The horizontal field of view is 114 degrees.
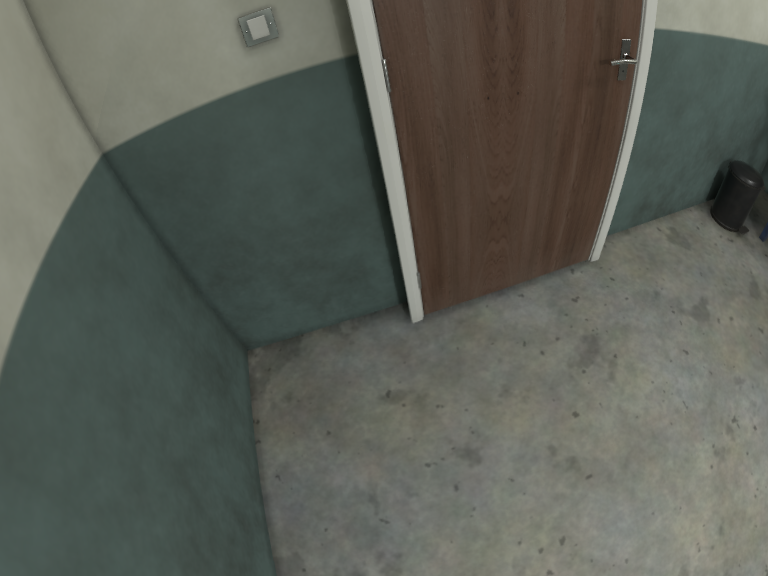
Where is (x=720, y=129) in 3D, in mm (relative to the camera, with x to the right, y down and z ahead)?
(1796, -846, 1369)

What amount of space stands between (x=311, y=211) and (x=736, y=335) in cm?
196.3

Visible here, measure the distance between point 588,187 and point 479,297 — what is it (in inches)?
26.48

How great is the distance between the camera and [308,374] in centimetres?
156.9

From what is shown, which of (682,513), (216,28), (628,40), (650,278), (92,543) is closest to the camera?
(92,543)

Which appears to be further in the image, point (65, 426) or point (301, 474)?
point (301, 474)

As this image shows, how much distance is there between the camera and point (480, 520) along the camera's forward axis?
110.0cm

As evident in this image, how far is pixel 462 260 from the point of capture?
1.451 metres

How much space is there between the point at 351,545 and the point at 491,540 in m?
0.473

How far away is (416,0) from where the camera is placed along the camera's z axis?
0.719 meters

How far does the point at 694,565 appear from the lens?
0.780 meters

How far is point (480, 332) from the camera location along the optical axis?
156.2 centimetres

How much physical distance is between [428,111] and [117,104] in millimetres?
851

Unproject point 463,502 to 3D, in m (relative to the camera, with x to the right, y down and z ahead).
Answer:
(0.271, 0.730, 1.151)

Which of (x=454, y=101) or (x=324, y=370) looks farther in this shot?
(x=324, y=370)

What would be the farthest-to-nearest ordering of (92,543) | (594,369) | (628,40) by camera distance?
1. (594,369)
2. (628,40)
3. (92,543)

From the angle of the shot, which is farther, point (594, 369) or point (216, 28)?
point (594, 369)

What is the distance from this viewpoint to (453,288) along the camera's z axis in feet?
5.142

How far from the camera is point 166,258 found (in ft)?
3.776

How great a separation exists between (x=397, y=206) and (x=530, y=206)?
527 mm

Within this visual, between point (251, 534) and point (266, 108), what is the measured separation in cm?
131.5

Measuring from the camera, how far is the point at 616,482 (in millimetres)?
1069

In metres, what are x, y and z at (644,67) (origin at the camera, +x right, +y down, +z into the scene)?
(0.874, -0.740, 0.933)
